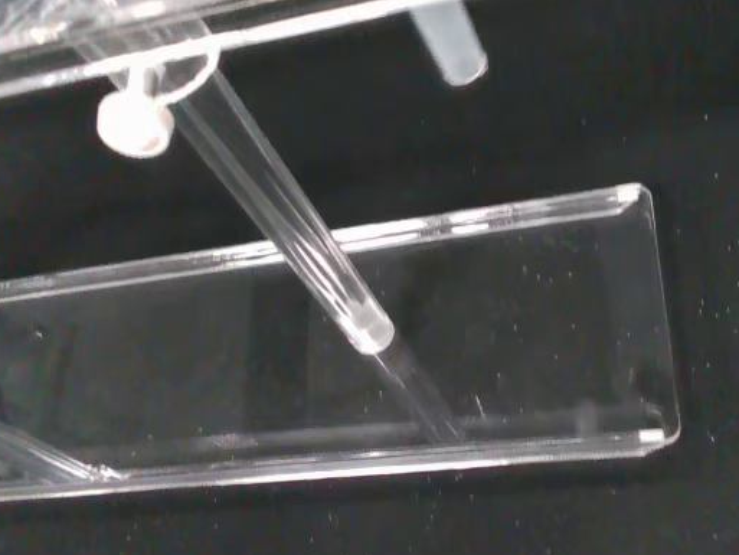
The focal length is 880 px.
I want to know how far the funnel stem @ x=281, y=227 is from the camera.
247 millimetres
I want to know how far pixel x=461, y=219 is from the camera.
328 millimetres
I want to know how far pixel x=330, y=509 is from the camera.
289 millimetres
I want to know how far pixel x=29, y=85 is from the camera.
155 millimetres
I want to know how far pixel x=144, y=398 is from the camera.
333 millimetres
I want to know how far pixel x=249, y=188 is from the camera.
231 millimetres
